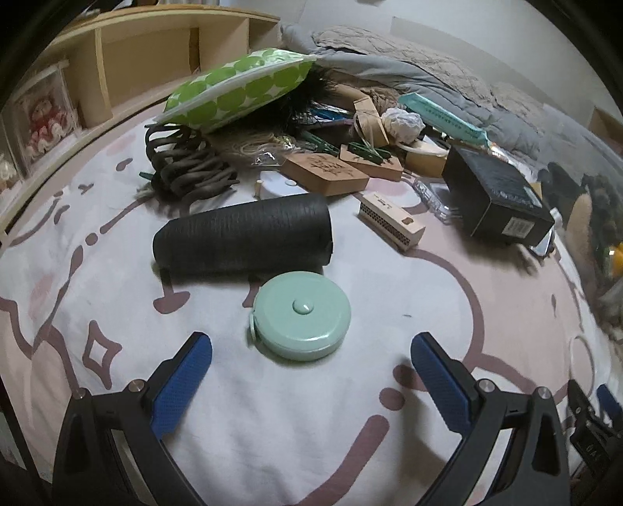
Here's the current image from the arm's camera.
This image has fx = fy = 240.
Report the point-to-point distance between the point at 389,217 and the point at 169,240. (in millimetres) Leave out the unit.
149
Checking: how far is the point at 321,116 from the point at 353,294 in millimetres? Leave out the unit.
293
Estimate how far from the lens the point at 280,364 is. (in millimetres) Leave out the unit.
106
